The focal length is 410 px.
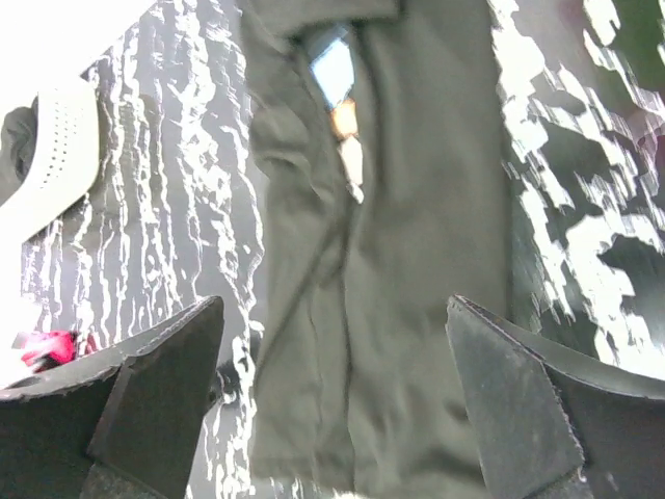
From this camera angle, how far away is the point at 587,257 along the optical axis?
0.242m

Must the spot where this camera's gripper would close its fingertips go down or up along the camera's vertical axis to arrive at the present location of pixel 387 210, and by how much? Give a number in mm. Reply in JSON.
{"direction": "up", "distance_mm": 53}

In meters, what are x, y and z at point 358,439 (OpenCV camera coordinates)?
(0.017, 0.142, 0.312)

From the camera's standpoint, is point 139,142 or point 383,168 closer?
point 383,168

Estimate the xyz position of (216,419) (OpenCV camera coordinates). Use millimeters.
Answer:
(-119, 164, 401)

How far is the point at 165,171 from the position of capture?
0.490 metres

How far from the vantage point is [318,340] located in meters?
0.341

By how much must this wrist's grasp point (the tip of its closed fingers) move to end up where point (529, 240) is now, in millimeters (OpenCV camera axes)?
(126, -28, 112)

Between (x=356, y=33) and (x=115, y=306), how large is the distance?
433mm

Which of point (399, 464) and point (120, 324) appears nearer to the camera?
point (399, 464)

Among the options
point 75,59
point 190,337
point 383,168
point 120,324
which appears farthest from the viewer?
point 75,59

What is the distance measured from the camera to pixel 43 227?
665 millimetres

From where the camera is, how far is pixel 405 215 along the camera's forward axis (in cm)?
31.0

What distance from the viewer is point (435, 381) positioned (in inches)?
11.14

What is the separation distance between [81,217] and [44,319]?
0.589 feet

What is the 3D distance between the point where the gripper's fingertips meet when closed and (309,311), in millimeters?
204

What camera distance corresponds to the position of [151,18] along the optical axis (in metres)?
0.546

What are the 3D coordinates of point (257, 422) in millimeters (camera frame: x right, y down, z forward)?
(-73, 154, 371)

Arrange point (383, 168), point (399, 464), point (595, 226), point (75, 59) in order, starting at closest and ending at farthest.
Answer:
point (595, 226) < point (399, 464) < point (383, 168) < point (75, 59)

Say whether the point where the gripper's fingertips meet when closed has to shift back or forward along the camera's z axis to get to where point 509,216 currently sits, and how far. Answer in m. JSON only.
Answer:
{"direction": "forward", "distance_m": 0.120}

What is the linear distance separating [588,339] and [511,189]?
10.4cm

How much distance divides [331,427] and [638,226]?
10.03 inches

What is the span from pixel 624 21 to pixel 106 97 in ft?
2.056

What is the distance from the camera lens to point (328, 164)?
34.6 cm

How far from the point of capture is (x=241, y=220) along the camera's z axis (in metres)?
0.409

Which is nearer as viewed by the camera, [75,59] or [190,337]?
[190,337]

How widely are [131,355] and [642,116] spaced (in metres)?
0.286
